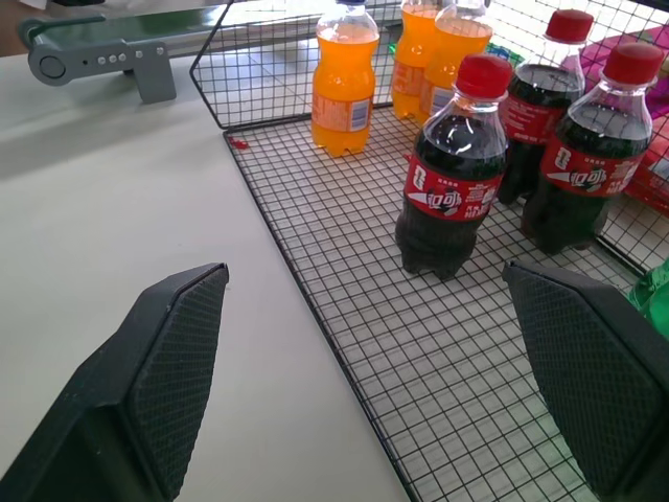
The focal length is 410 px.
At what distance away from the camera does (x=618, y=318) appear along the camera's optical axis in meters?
0.069

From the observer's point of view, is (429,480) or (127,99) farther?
(127,99)

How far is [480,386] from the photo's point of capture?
25.8 centimetres

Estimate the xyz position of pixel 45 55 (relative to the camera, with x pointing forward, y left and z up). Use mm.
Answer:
(415, 289, 195)

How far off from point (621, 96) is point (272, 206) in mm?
272

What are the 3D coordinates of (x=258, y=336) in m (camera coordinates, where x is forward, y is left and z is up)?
(0.274, 0.048, -0.059)

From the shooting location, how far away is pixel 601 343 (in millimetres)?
68

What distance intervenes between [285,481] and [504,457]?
0.395 ft

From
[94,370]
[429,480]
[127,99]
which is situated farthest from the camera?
[127,99]

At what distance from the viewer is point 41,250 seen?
0.319 metres

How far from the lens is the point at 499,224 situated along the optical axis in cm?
36.9

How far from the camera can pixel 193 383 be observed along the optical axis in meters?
0.077

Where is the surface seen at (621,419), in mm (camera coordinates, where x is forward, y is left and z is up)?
(63, -45, -27)

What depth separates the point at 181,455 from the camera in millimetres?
71

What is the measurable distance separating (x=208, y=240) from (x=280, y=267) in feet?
0.219

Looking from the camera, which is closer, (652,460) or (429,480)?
(652,460)

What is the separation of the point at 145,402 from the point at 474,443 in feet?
0.724

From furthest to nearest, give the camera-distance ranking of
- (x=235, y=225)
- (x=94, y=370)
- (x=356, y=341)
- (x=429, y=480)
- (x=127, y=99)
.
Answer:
(x=127, y=99)
(x=235, y=225)
(x=356, y=341)
(x=429, y=480)
(x=94, y=370)

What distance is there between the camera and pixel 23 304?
0.282 metres

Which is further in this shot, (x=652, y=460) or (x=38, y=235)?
(x=38, y=235)

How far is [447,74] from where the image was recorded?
40.9cm

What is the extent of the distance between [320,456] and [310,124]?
328 mm

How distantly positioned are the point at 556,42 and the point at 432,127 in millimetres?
146
